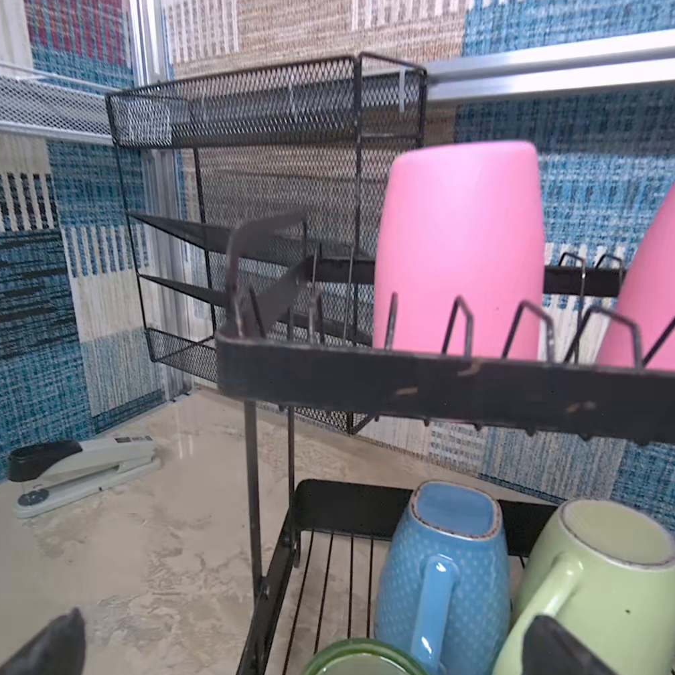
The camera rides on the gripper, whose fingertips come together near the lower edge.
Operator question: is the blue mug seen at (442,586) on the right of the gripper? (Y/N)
Y
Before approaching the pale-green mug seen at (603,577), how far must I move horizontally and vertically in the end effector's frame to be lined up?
You'd move 15.2 cm to the right and 9.5 cm down.
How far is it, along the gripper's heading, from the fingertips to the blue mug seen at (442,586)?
About 10.6 cm along the axis.
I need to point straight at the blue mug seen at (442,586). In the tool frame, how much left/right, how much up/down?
To line the gripper up with the blue mug seen at (442,586) in its own frame, it should move 7.1 cm to the right and 10.2 cm down.
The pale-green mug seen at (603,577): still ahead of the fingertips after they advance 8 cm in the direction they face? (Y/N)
Y
